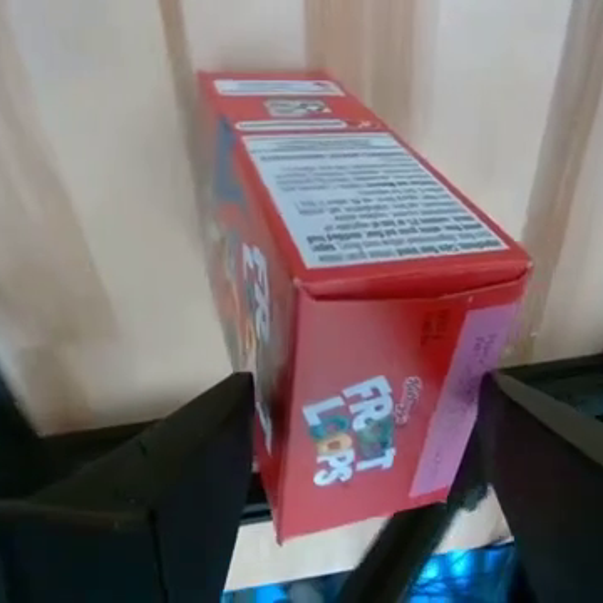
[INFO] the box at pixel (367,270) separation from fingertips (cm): 4
